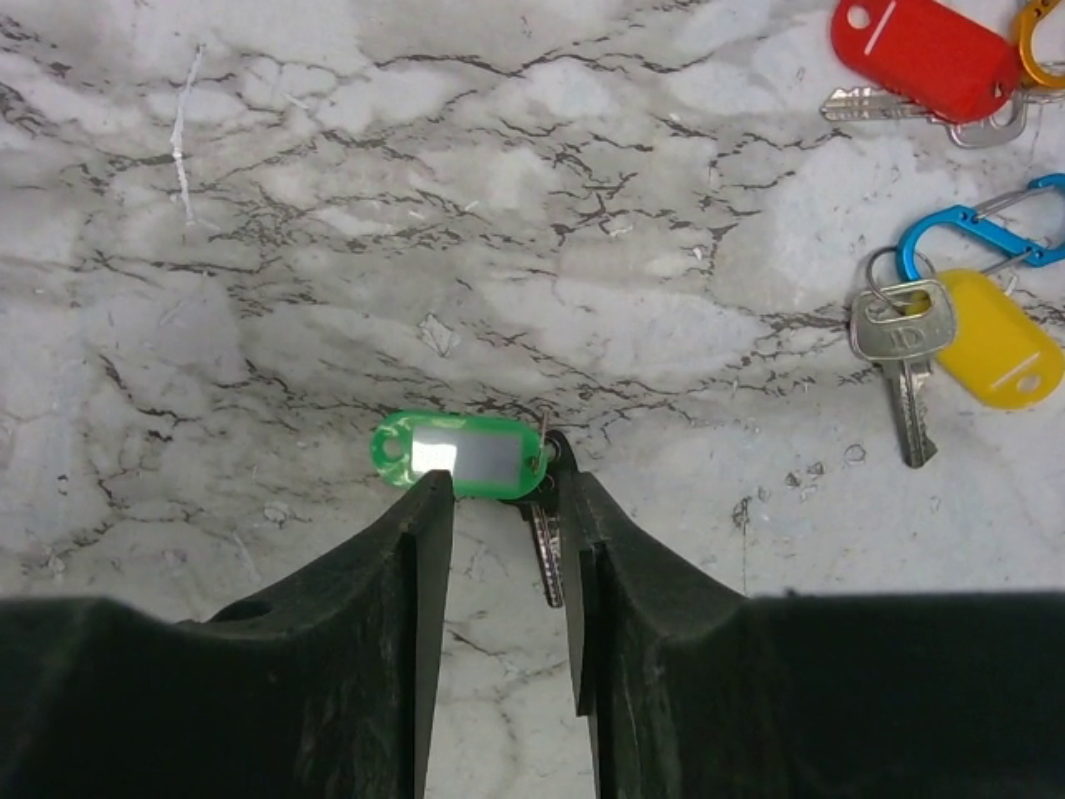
Prompt: What width must the gripper clear to close on the green-tagged key at x=493, y=458? (Unit: inches) Digits only.
Response: 0.8

Prompt: What's the camera's distance to the red-tagged key at x=919, y=49? (Unit: inches) Digits only.
Response: 6.4

Prompt: Looking at this picture, how long is the green-tagged key at x=493, y=458? (Unit: inches) Digits only.
Response: 1.9

Prompt: Give me the range from the camera to the blue clip. (Unit: inches) Digits only.
Response: 6.7

